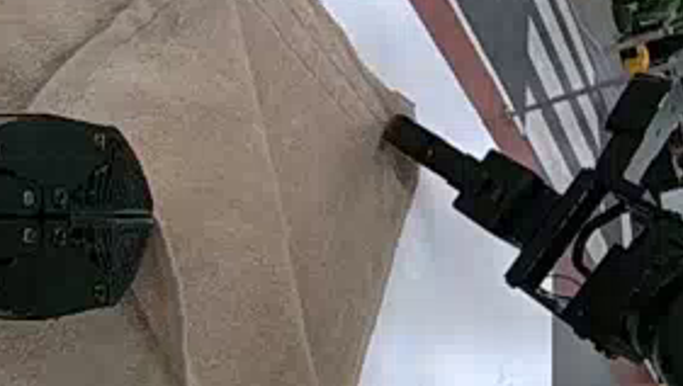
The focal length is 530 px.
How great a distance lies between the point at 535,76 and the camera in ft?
14.66

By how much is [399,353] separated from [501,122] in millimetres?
3246

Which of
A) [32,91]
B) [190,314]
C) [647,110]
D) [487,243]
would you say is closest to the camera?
[32,91]

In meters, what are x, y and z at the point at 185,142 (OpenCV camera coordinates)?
(-0.088, -0.029, 0.298)

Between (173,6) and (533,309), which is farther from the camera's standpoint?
(533,309)

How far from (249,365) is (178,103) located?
0.510 feet

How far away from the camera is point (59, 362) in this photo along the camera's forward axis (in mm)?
222

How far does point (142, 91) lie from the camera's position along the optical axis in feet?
0.92

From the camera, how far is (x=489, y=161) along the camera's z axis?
439mm

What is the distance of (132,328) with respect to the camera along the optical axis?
0.25m

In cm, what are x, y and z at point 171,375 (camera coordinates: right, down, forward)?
(-8.8, 9.4, 26.4)

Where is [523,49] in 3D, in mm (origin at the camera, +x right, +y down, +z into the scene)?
(1466, -1153, 4323)

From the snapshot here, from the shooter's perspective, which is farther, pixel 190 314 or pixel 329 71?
pixel 329 71

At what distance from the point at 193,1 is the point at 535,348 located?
630mm

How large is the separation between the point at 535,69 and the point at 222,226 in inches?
183.96

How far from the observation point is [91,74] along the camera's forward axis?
0.851ft

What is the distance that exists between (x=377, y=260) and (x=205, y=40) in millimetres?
224

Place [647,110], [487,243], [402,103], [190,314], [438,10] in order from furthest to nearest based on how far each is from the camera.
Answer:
[438,10] → [487,243] → [402,103] → [647,110] → [190,314]

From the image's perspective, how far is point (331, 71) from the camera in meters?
0.45

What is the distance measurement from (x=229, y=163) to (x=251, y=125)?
0.116 ft

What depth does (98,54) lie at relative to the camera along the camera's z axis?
26.4cm

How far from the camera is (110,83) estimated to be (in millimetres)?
267

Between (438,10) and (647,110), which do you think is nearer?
(647,110)
